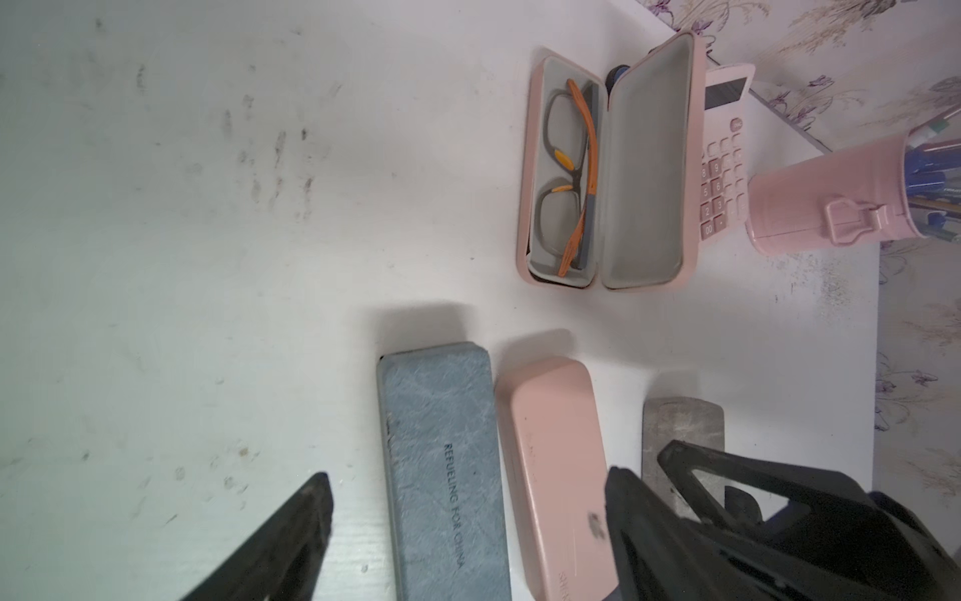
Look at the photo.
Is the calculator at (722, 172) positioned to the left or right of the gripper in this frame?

Right.

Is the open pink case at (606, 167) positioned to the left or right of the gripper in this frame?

Right.

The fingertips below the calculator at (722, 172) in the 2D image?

Yes.

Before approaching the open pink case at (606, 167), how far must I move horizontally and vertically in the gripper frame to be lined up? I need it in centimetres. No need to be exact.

Right by 10 cm / up by 5 cm.

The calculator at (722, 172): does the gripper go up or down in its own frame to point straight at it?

Up.

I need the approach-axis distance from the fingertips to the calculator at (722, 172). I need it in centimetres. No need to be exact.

Roughly 29 cm.

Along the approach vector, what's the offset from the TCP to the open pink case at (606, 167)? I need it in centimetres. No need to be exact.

Roughly 22 cm.

